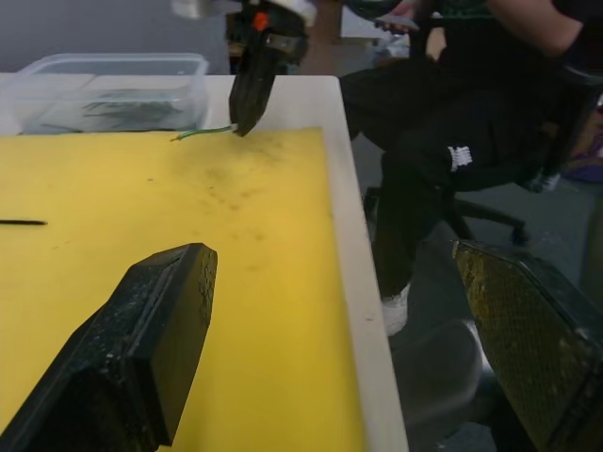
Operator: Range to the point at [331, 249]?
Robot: It's about 25.9 cm away.
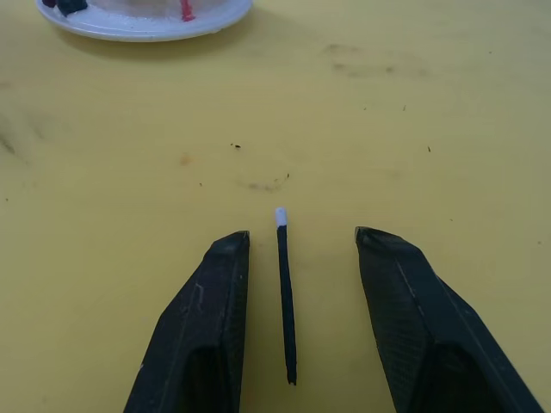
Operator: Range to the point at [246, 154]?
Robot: It's about 13.1 cm away.
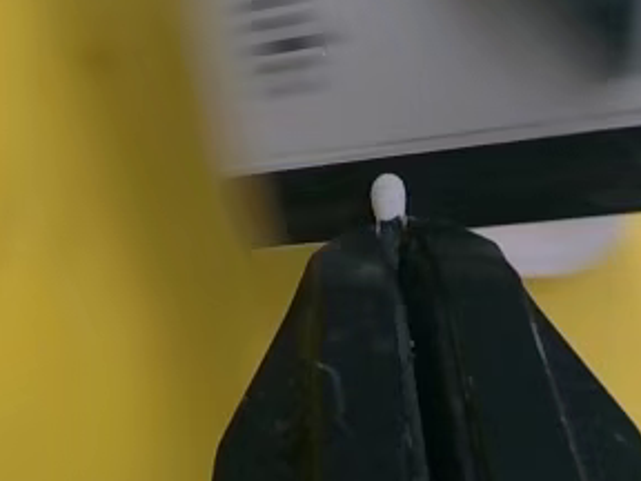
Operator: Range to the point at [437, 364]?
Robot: It's about 7.1 cm away.
